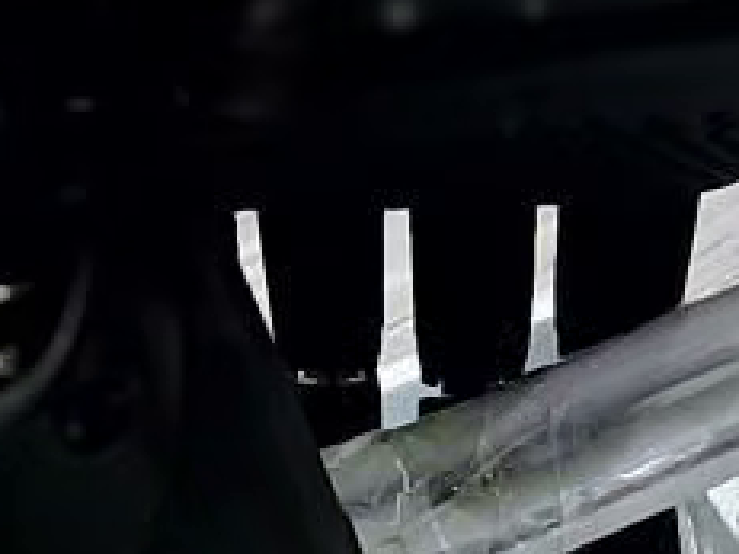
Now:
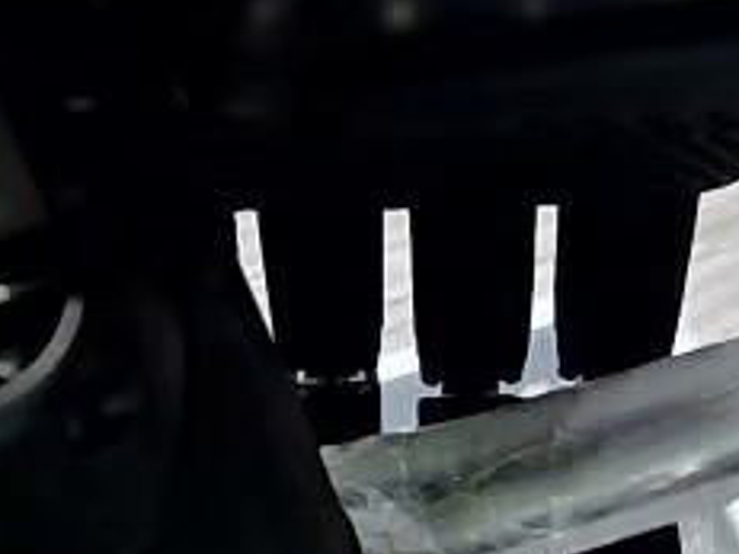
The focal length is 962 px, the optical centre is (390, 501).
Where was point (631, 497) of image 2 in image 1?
moved
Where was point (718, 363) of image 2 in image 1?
moved
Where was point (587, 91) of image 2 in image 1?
on the gripper
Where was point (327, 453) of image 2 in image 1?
on the gripper
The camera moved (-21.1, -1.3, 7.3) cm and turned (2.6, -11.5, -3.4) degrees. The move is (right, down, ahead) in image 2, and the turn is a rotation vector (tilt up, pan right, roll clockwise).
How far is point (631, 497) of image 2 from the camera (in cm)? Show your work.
Same point in image 1: it moved, so can't triangulate
Depth by eye ≈ 10.1 cm
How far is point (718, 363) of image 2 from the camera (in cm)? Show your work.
Same point in image 1: it moved, so can't triangulate
Depth by eye ≈ 10.3 cm
